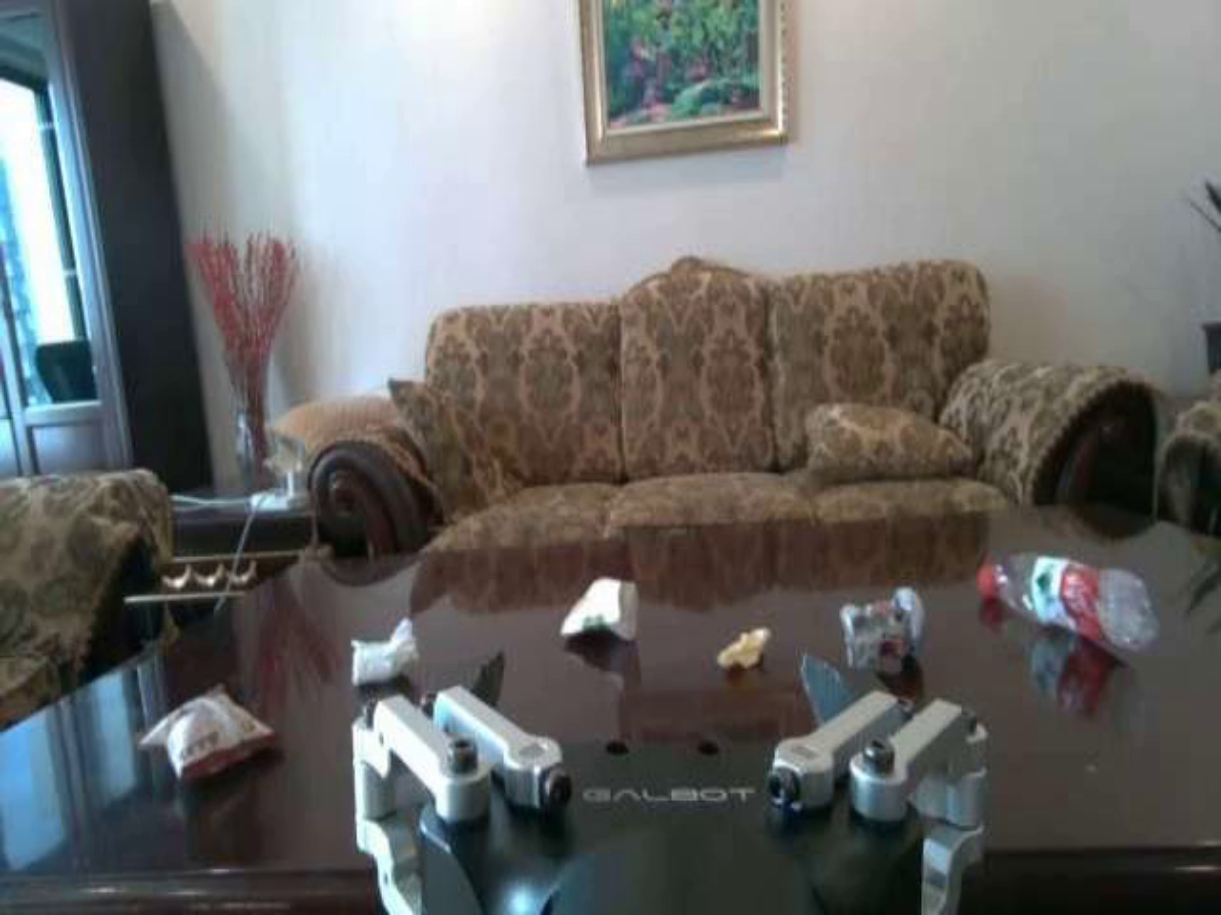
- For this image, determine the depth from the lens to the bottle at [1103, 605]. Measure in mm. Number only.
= 678
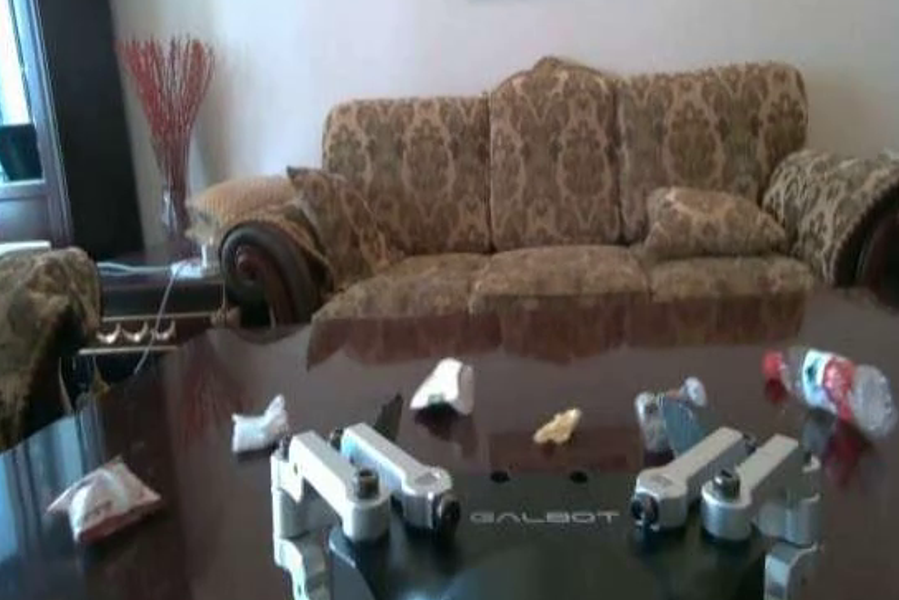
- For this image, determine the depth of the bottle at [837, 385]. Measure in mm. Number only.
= 741
